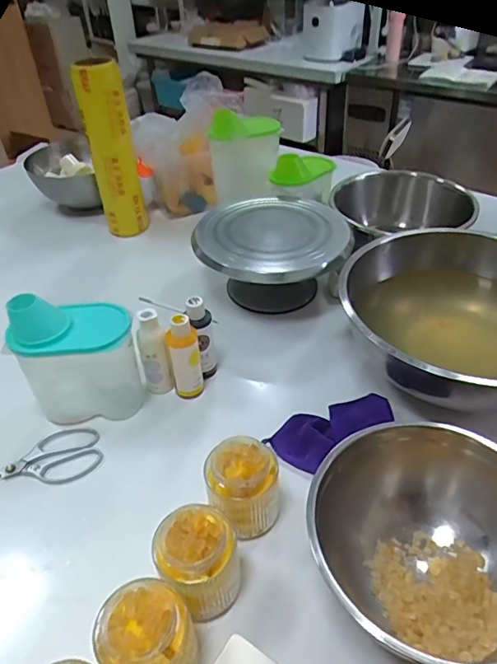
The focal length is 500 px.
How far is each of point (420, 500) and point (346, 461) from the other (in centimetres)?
10.5

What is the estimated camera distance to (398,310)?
86.3 cm

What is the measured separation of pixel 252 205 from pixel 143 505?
2.011 feet

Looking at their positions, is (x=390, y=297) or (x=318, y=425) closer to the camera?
(x=318, y=425)

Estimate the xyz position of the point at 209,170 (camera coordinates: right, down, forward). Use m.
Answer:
(-0.107, -0.441, 1.358)

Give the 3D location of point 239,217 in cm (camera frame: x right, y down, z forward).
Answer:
(-1.7, -22.6, 97.3)

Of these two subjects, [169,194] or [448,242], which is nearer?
[448,242]

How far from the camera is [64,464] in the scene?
711mm

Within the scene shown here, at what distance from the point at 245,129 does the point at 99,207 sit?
1.421 ft

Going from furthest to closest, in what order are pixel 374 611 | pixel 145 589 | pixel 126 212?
pixel 126 212 > pixel 374 611 > pixel 145 589

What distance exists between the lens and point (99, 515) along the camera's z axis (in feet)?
2.36

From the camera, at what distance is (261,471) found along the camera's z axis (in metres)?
0.57

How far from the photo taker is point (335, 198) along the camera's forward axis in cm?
109.5

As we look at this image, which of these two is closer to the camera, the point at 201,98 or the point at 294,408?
the point at 294,408

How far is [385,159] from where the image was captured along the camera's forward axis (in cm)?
260.6

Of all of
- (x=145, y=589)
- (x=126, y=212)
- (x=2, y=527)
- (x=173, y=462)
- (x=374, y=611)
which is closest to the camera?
(x=145, y=589)

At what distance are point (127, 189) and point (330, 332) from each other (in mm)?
615

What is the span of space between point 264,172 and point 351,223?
25.6 cm

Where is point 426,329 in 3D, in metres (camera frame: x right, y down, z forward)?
(0.305, -0.004, 0.847)

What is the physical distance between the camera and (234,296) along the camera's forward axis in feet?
3.31

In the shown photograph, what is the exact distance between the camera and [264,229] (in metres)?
0.95

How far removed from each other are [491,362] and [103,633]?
0.67 m

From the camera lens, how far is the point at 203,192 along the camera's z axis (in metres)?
1.43
